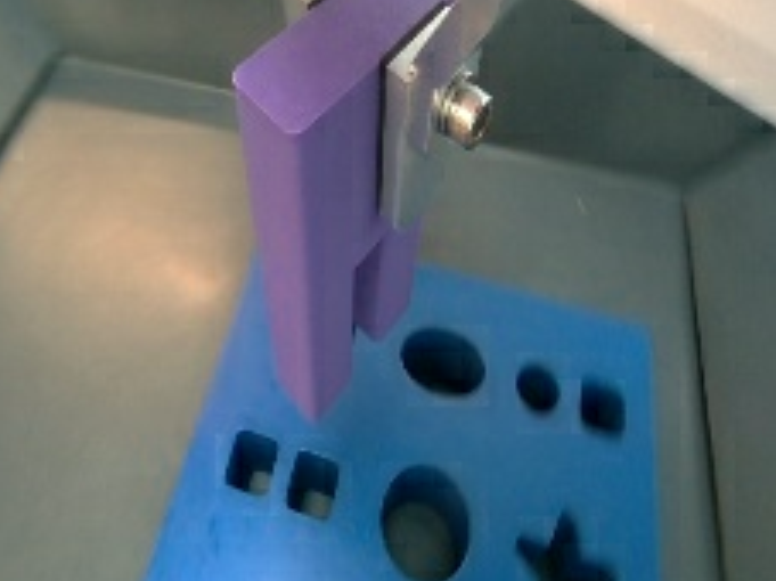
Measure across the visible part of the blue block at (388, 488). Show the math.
True size ≈ 23.5 cm
Edge pixels: (176, 488), (654, 488)
Size in the image = 654 − 176 = 478 px
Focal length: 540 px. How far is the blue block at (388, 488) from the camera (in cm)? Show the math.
Depth = focal length × true size ÷ size in the image = 540 × 23.5 ÷ 478 = 26.5 cm
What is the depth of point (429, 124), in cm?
12.3
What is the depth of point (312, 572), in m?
0.24
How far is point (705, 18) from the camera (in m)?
0.06
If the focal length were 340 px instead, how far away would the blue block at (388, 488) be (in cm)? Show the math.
Depth = focal length × true size ÷ size in the image = 340 × 23.5 ÷ 478 = 16.7 cm
